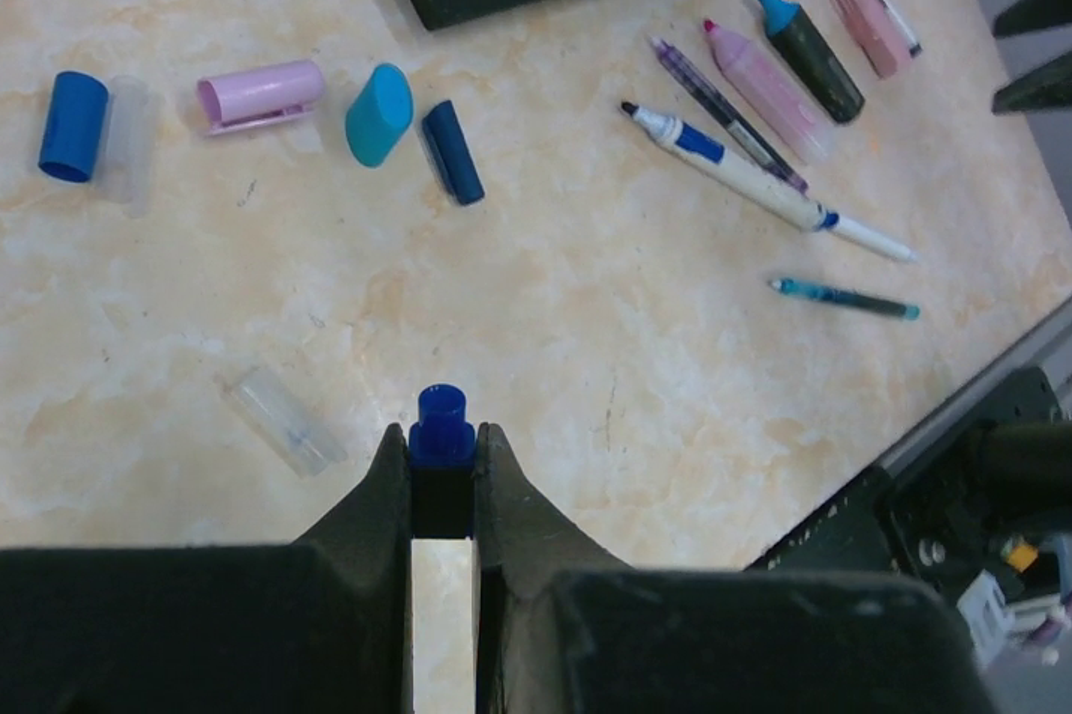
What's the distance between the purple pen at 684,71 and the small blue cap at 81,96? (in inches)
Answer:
10.9 in.
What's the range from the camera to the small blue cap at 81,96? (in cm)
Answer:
20.0 cm.
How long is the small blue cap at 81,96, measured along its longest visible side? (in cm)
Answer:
3.4 cm.
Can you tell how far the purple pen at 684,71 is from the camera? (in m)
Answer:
0.329 m.
